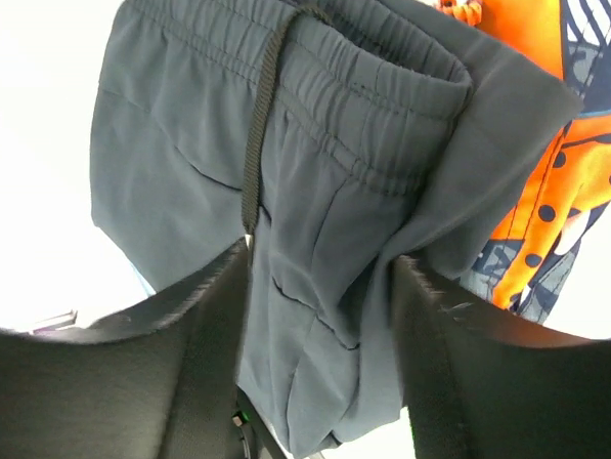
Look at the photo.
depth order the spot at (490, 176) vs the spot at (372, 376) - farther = The spot at (372, 376).
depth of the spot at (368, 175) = 14 cm.
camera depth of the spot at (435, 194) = 14 cm.
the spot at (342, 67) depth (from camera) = 14 cm.
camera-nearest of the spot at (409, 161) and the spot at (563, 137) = The spot at (409, 161).
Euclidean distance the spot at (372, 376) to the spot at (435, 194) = 8 cm.
